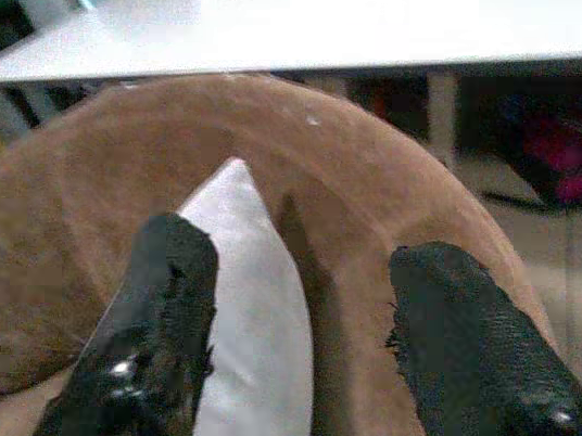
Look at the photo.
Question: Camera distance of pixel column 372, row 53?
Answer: It's about 46.0 centimeters away.

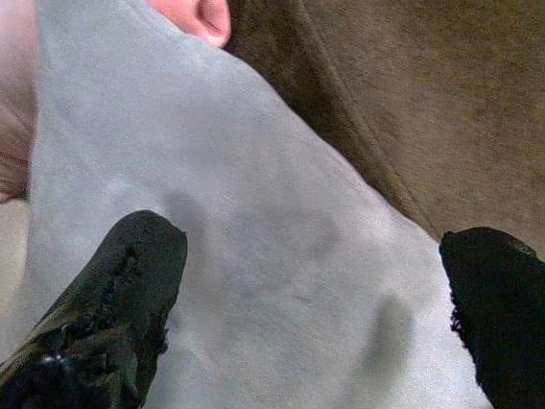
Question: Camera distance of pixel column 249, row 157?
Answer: It's about 15.5 centimeters away.

